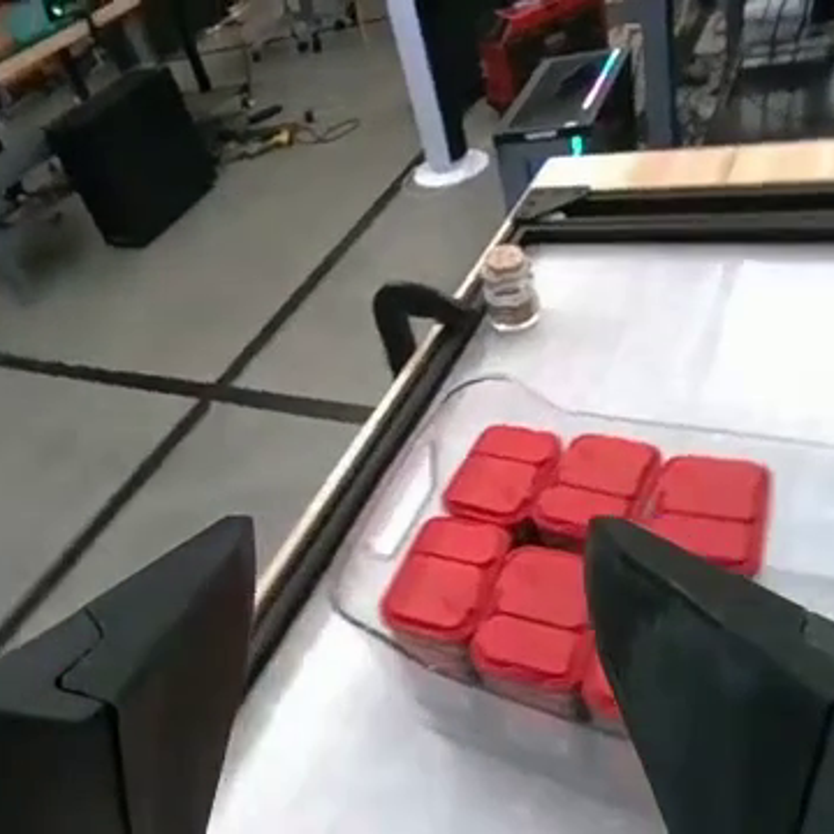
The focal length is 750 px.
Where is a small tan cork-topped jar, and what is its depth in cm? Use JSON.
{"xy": [506, 274], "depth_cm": 60.3}
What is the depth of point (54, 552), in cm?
200.2
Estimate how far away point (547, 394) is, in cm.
55.7
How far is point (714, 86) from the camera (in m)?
2.342
